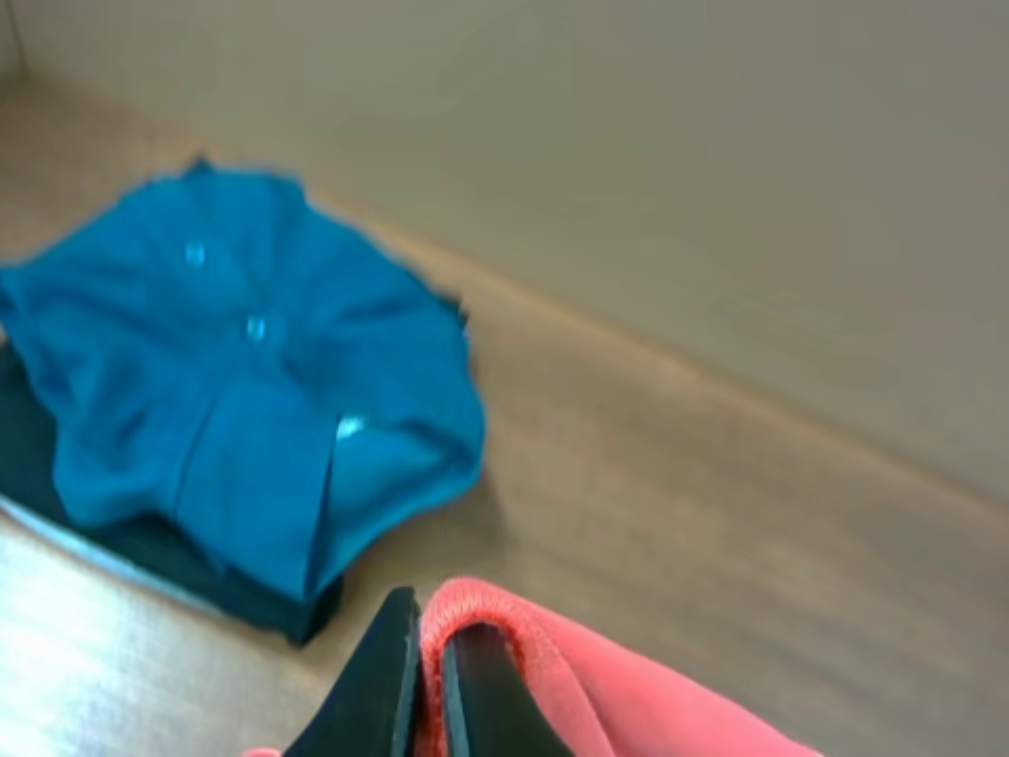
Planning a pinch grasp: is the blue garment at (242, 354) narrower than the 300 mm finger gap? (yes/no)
Yes
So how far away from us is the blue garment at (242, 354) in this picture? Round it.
0.39 m
